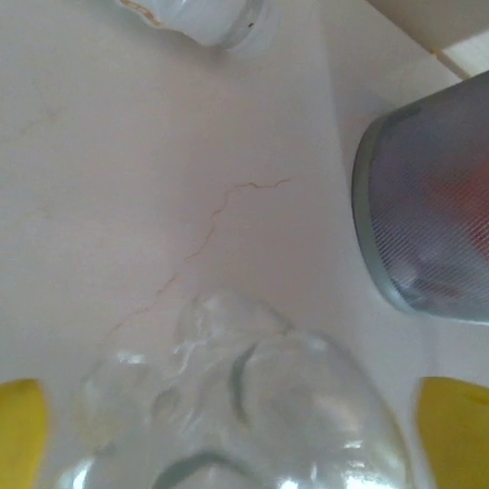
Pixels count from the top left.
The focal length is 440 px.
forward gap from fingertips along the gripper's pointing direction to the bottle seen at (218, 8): 8 in
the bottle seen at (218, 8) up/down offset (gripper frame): up: 3 in
